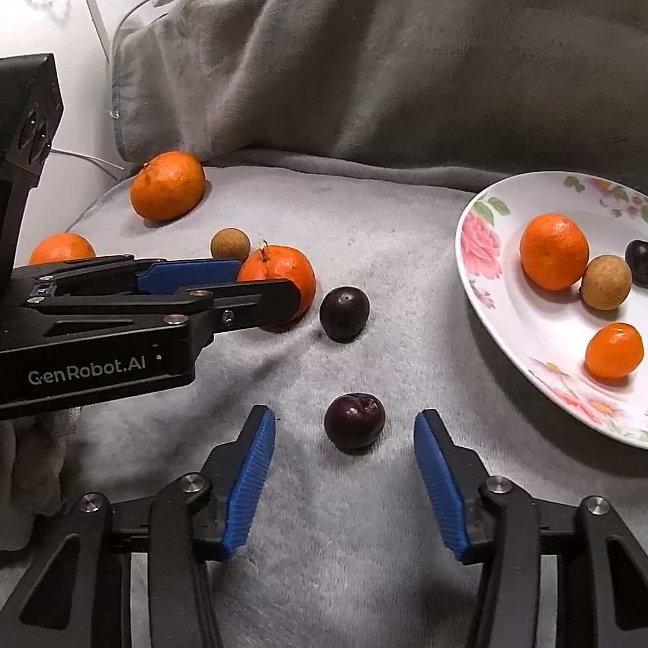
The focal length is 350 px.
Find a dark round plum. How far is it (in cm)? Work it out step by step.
Pixel: (354, 421)
Edge pixels: (335, 446), (373, 395)
Span in the image = √((373 - 335)² + (446 - 395)²) = 64 px
Actual span ≈ 2.4 cm
Depth = focal length · actual span / span in the image = 350 · 2.4 / 64 = 13.1 cm
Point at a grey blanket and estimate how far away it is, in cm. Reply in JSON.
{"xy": [396, 538], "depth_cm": 10.6}
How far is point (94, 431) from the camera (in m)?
0.153
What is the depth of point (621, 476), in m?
0.097
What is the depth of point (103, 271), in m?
0.136
